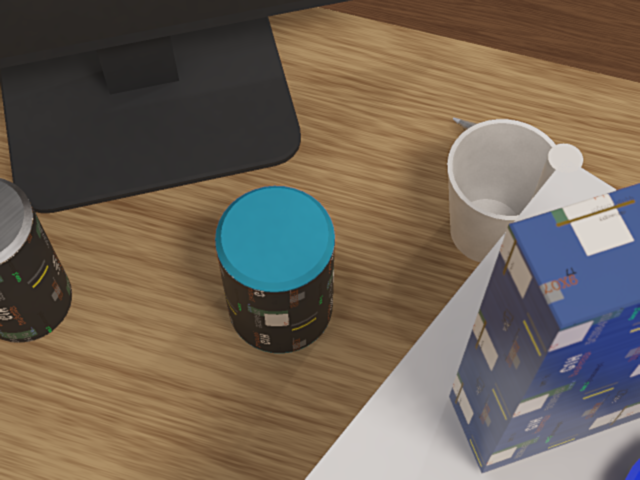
In the real scene, the point at (354, 377) and the point at (194, 18) are separated by 28 centimeters, point to point.
Measured in 3D, the distance from the can @ (277, 267) to the cup @ (492, 181) is 21 centimeters.
The straight-line distance between the point at (210, 52) and the point at (212, 259) is 18 centimeters.
The point at (413, 212) has a depth from the camera of 76 centimeters.
The range from the camera to the point at (194, 18) is 73 centimeters.
